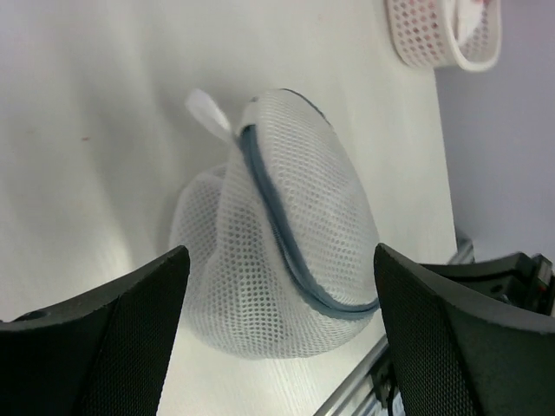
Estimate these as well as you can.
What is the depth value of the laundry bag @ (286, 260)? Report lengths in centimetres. Close to 18.0 cm.
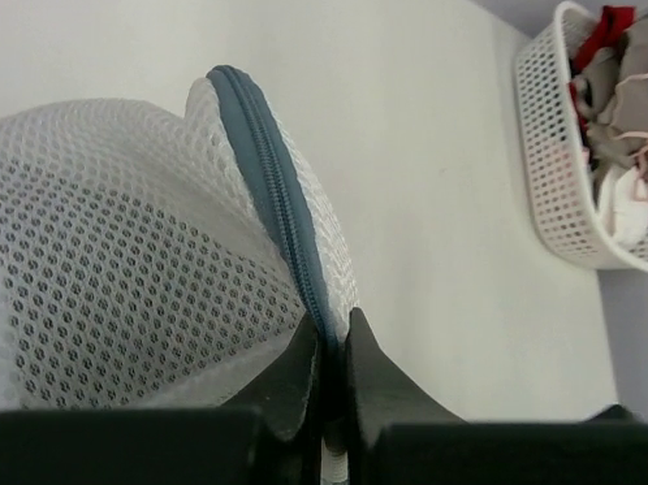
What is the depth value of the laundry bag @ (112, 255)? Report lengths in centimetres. Close to 16.5 cm.
